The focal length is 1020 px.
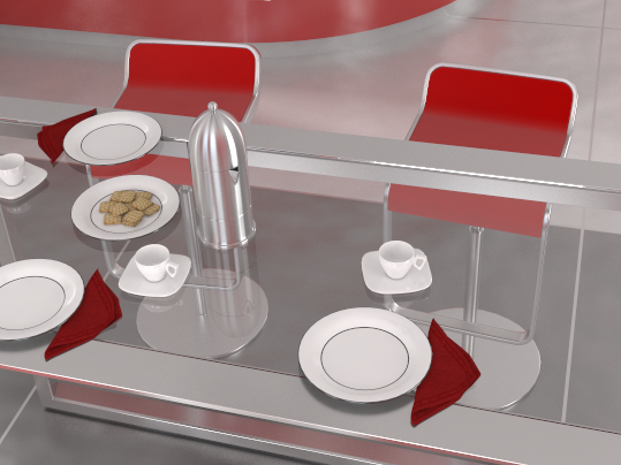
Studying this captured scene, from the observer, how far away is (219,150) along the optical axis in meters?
1.78

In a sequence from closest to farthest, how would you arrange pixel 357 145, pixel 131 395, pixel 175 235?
pixel 175 235
pixel 357 145
pixel 131 395

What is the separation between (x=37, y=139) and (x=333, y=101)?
2136 millimetres

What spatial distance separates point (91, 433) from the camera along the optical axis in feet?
9.42

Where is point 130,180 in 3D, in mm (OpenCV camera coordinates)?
(-367, -107, 2072)

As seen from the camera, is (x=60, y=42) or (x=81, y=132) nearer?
(x=81, y=132)

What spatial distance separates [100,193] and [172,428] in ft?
3.31

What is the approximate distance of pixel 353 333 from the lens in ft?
5.63

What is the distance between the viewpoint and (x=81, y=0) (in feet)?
14.9

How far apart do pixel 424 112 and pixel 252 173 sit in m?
0.79

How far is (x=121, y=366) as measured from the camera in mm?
1677

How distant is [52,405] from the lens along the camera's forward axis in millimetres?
2928

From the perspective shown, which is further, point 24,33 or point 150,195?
point 24,33

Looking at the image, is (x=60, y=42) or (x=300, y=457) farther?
(x=60, y=42)

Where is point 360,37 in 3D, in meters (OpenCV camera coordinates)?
(0.22, -0.87, 4.56)

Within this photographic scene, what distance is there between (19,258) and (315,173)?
0.61m

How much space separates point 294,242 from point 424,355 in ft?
1.25

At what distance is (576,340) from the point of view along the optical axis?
169cm

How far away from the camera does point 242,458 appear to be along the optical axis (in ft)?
9.14

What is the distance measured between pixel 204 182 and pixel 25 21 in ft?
10.5

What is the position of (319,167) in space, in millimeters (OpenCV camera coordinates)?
(18, -134, 2103)

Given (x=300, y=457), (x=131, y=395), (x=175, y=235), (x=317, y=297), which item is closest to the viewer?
(x=317, y=297)

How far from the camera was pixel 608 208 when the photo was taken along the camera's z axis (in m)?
1.96
